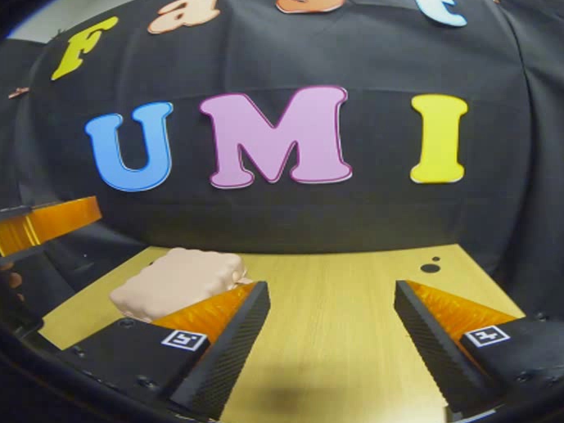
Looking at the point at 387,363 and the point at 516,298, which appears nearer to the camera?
the point at 387,363

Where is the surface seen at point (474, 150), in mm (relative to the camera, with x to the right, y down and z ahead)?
(501, -184, 486)

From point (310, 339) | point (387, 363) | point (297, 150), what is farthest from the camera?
point (297, 150)

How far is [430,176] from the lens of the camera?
1.790ft

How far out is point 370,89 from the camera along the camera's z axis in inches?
18.51

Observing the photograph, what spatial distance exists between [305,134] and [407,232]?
41.7 cm

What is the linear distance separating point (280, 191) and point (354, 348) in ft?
1.479

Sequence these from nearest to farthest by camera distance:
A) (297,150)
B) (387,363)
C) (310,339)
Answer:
(387,363)
(310,339)
(297,150)

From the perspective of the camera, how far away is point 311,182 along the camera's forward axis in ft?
1.977

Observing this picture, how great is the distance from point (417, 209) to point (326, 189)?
0.847ft

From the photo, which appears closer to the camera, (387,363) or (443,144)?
(387,363)

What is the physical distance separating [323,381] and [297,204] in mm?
481

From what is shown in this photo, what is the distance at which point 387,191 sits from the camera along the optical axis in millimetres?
586

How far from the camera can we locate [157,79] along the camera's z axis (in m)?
0.522

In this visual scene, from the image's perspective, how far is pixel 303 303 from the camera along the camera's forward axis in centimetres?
52.9

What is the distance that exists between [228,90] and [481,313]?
63.1cm

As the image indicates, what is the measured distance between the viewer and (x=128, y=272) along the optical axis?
2.161ft

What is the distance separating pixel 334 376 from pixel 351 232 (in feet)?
1.465

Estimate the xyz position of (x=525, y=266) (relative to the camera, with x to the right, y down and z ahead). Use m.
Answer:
(0.779, 0.223, 0.474)

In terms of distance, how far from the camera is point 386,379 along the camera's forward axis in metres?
0.280

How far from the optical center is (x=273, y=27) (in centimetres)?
42.9

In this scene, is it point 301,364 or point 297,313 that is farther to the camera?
point 297,313

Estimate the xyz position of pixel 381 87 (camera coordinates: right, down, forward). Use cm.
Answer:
(21.6, -32.3, 46.4)
